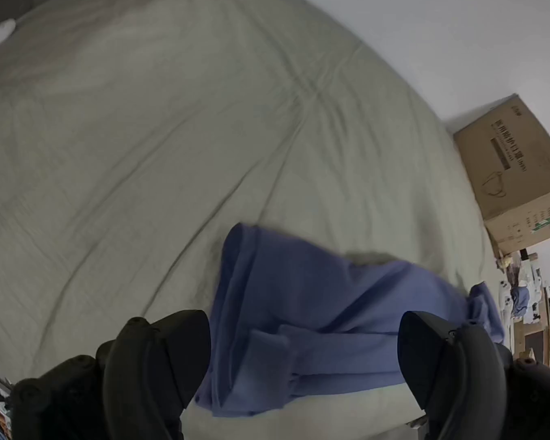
I want to know how far the surface at (292,6) is from the camera. Answer in cm. A rough figure will do. Tell me briefly.

About 50 cm from the camera.

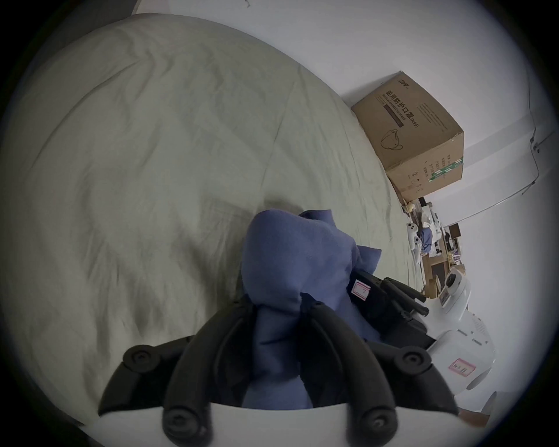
I want to know how far the surface at (372,218) is from the camera. Answer in cm. A rough figure will do. Tell me briefly.

About 33 cm from the camera.

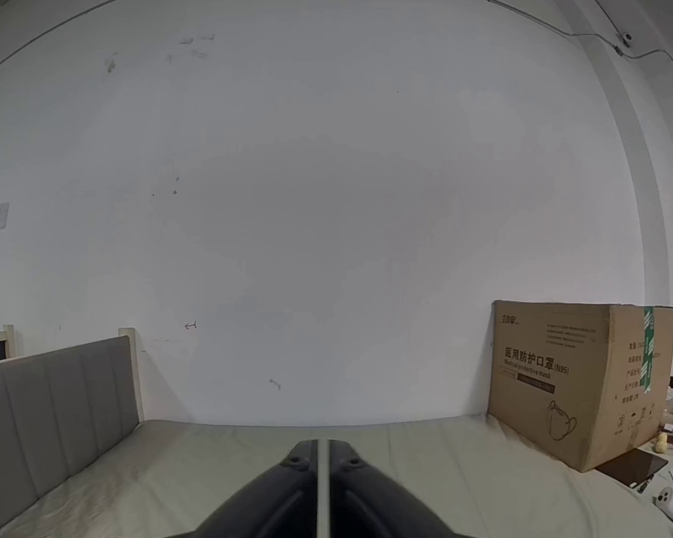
I want to know how far the surface at (139,307) is from the camera. Answer in cm. A rough figure will do. Tell me briefly.

About 104 cm from the camera.

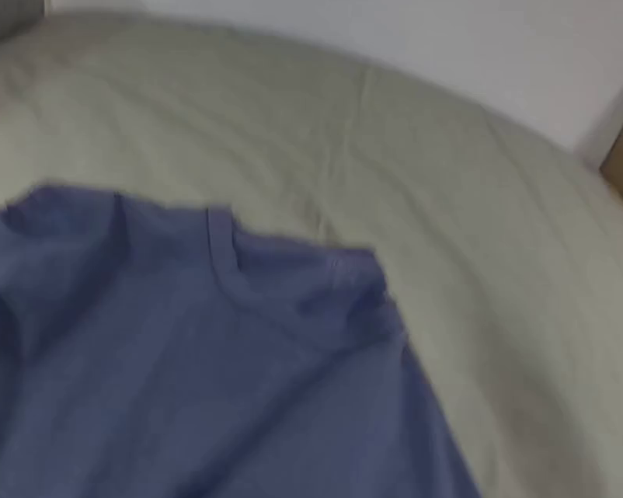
I want to know how far the surface at (373,214) is from the camera. Answer in cm. A rough figure will do. Tell me briefly.

About 41 cm from the camera.

